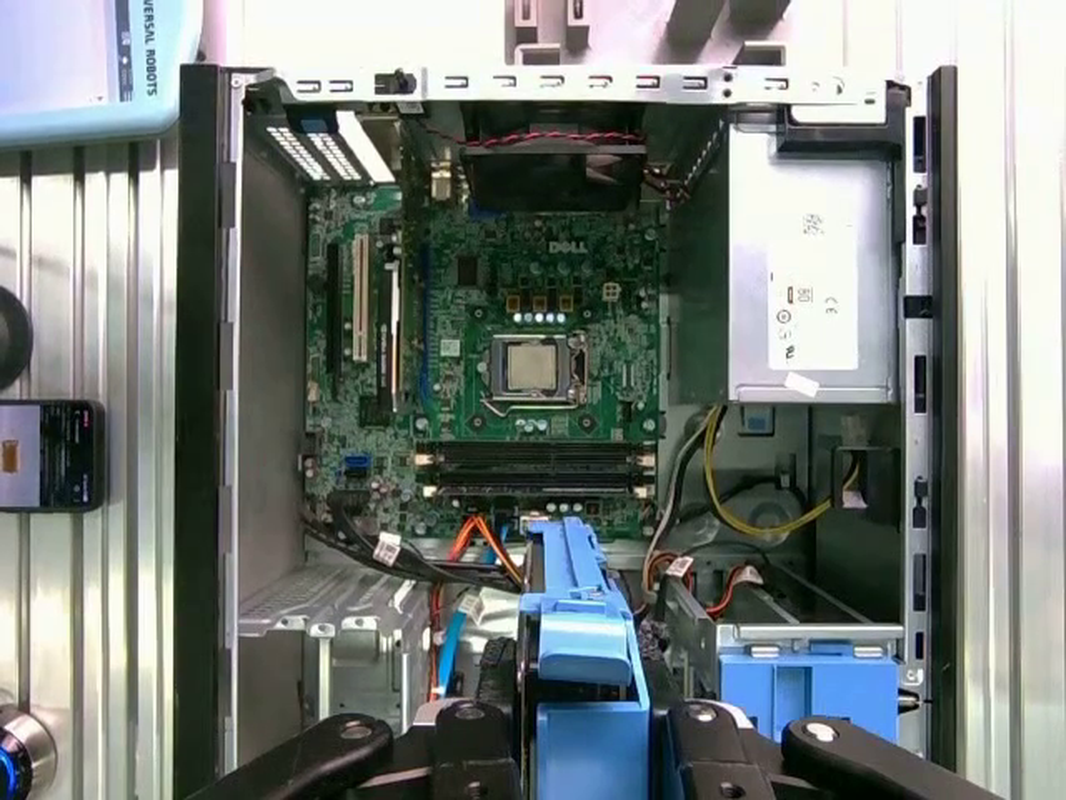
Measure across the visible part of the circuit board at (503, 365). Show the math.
Physical size ≈ 24.3 cm
Edge pixels: (306, 360), (659, 369)
Size in pixels = sqrt((659 - 306)^2 + (369 - 360)^2) = 353 px
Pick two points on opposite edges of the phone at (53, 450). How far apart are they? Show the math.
Physical size ≈ 7.7 cm
Edge pixels: (53, 400), (53, 510)
Size in pixels = 510 - 400 = 110 px
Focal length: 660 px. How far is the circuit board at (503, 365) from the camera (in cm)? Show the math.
Depth = focal length * physical size / size in pixels = 660 * 24.3 / 353 = 45.4 cm
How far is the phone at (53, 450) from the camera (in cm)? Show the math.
Depth = focal length * physical size / size in pixels = 660 * 7.7 / 110 = 46.2 cm
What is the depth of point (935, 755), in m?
0.306
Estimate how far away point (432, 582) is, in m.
0.397
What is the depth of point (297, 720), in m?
0.438
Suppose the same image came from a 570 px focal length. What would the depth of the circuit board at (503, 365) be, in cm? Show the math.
Depth = focal length * physical size / size in pixels = 570 * 24.3 / 353 = 39.2 cm
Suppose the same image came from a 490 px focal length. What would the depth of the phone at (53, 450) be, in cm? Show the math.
Depth = focal length * physical size / size in pixels = 490 * 7.7 / 110 = 34.3 cm
